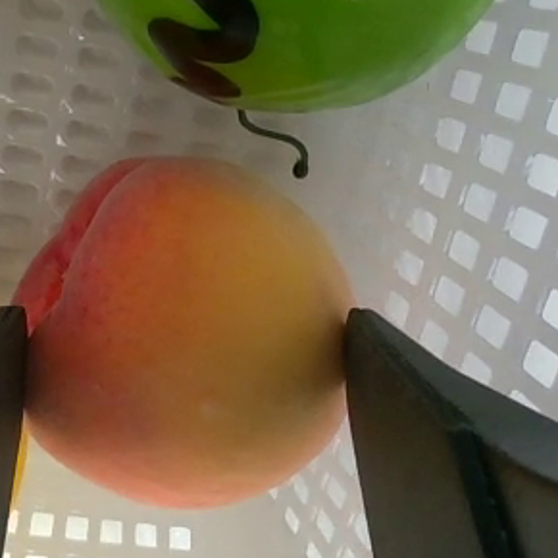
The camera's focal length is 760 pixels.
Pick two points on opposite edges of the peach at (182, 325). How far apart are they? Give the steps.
Physical span ≈ 6.7 cm
Edges: (182, 158), (182, 507)
Span in the image = 507 - 158 = 349 px
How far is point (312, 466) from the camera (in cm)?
21.0
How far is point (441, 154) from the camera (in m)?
0.17
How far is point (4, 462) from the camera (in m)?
0.12
